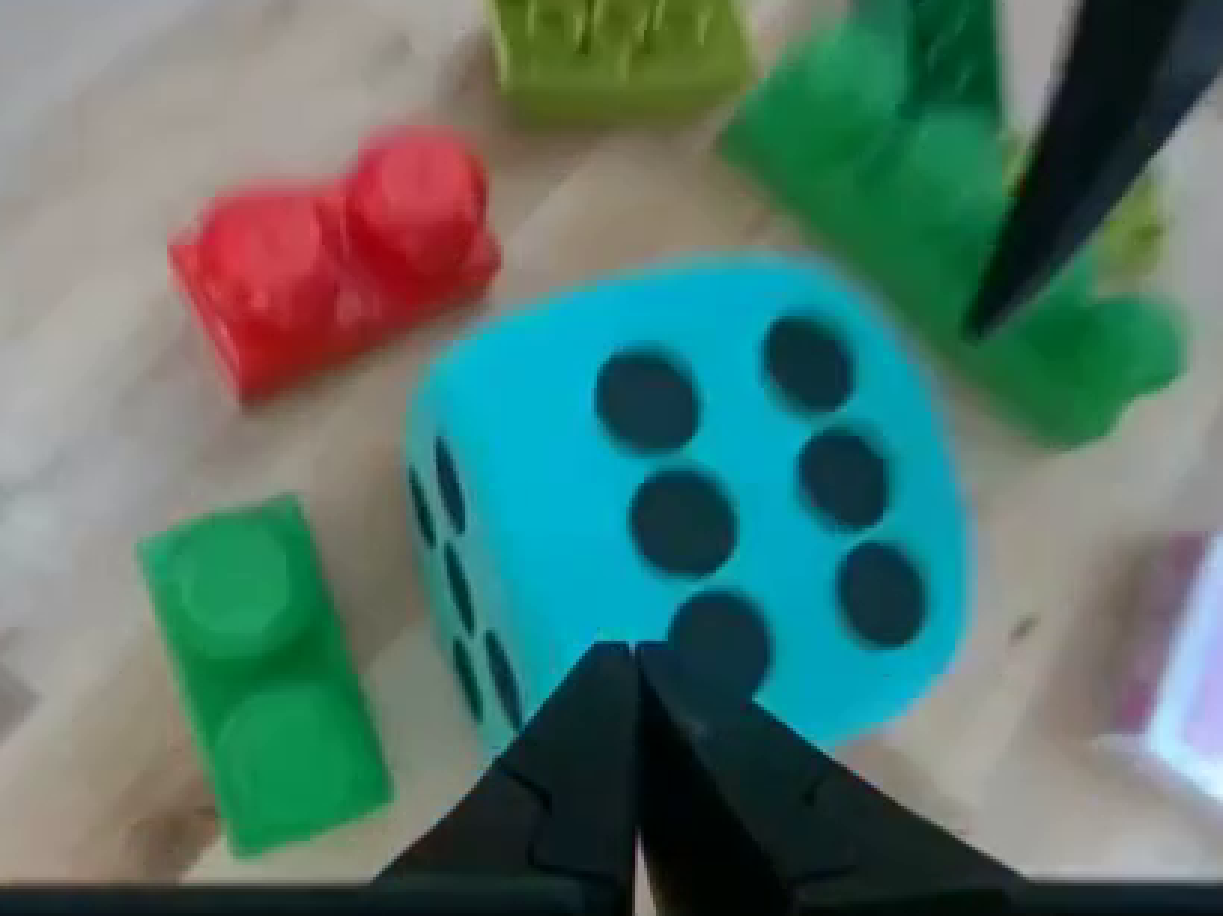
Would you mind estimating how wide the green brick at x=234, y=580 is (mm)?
Looks like 30 millimetres.
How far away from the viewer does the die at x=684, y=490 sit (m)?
Maybe 0.14 metres.
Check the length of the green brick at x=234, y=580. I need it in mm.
Best guess, 58 millimetres.
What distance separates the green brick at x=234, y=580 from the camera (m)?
Looks like 0.17 metres.
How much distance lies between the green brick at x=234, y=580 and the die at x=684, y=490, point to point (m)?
Somewhere around 0.08 metres.
